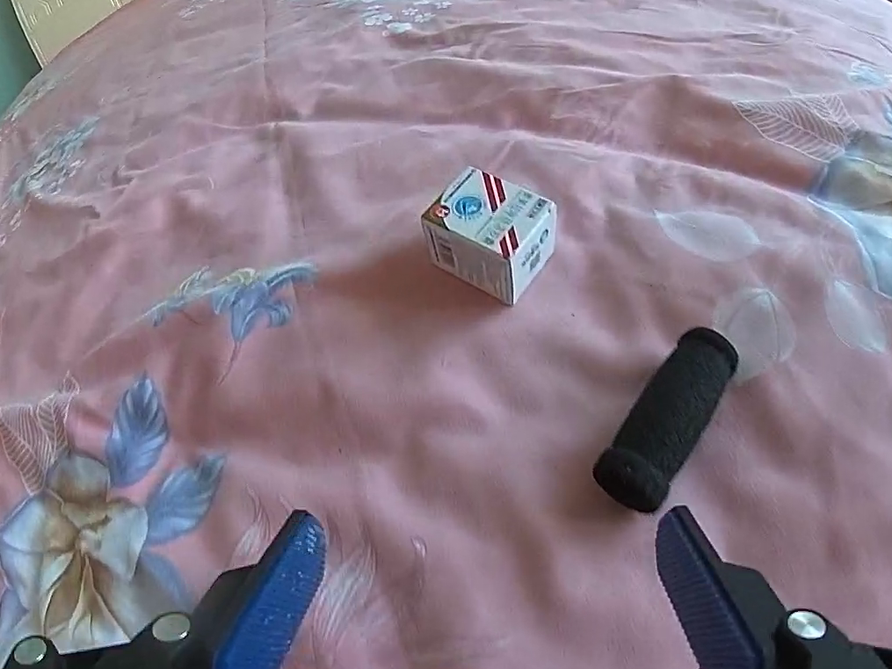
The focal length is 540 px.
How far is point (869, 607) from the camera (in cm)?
17.2
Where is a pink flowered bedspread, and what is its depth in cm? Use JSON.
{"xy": [400, 105], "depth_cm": 40.9}
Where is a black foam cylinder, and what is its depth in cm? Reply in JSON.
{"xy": [667, 432], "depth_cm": 21.0}
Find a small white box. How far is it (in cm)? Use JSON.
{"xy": [490, 244], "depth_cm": 25.5}
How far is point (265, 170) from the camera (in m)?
0.385
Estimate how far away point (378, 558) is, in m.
0.220
